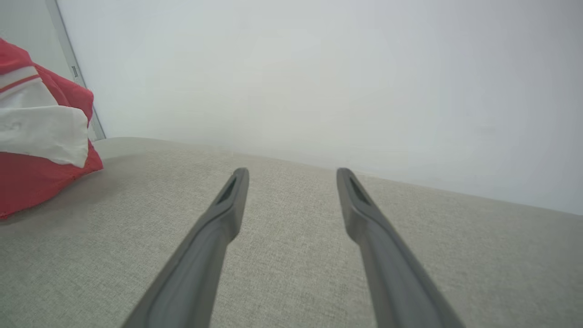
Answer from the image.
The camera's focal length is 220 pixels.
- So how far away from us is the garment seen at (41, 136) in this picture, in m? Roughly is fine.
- 0.25 m
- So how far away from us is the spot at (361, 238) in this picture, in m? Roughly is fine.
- 0.08 m
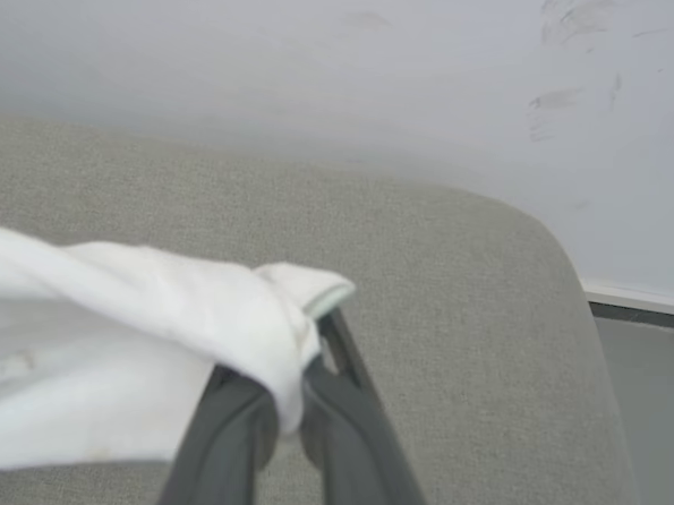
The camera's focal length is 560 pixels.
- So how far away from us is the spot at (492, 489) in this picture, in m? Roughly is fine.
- 0.35 m
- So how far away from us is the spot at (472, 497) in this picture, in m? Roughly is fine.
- 0.34 m
